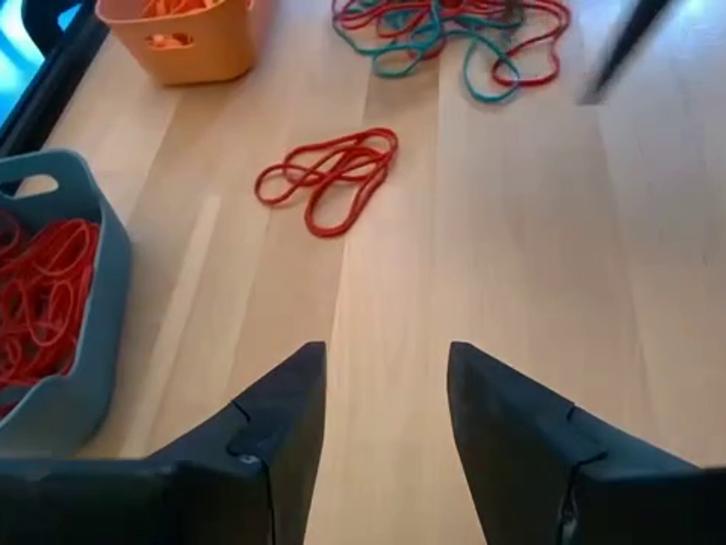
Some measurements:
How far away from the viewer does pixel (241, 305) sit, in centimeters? 25.7 cm
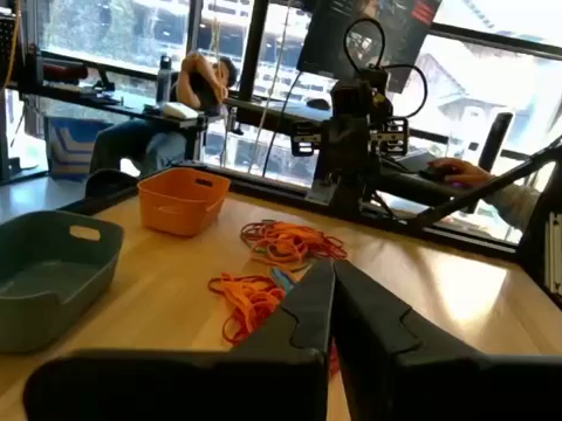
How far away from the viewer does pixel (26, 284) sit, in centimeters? 37.1 cm
